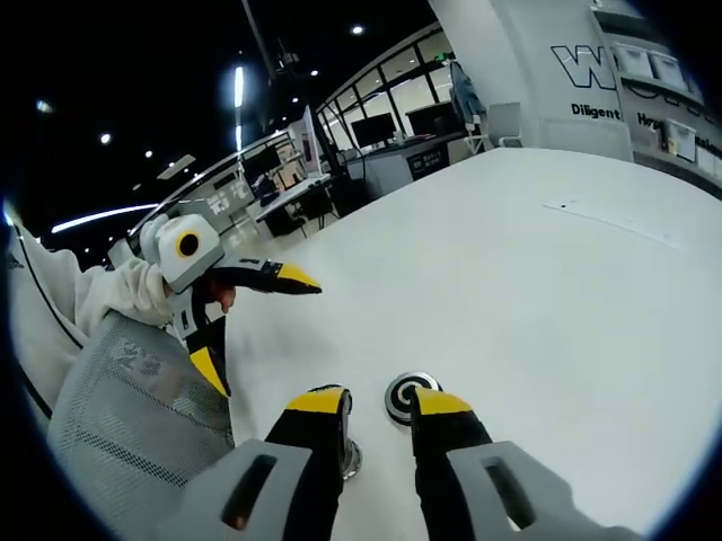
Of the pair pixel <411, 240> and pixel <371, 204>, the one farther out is pixel <371, 204>.
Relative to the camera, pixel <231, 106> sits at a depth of 267.6 cm.
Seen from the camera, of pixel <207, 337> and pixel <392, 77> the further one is pixel <392, 77>.
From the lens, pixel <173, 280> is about 17.8 cm away.
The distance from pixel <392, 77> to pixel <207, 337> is 446.5 cm.
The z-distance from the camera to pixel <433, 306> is 25.2 cm.
